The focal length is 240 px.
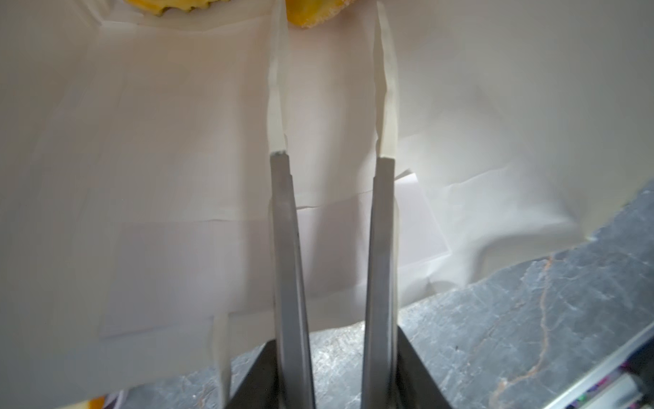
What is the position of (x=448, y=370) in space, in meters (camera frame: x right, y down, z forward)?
(0.098, 0.125, 0.193)

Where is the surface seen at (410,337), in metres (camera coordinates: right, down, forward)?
(0.068, 0.101, 0.194)

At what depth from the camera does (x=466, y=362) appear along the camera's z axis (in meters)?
0.193

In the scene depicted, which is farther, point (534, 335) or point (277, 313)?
point (534, 335)

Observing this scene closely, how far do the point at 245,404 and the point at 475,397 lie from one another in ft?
0.707

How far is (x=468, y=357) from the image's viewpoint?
0.633 feet

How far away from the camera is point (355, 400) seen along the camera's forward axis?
19.4 cm

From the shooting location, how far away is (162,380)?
19.9 cm

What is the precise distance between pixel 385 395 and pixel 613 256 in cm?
25.4

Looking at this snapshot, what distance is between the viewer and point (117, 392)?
18.7 centimetres

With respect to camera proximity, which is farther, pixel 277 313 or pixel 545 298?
pixel 545 298

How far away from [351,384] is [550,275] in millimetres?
182

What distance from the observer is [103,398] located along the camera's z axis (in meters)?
0.183

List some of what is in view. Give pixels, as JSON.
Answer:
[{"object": "paper bag", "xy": [151, 179]}]

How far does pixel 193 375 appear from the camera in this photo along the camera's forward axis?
198 mm

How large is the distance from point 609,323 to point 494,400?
0.111 m

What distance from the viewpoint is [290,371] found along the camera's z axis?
7.2 cm
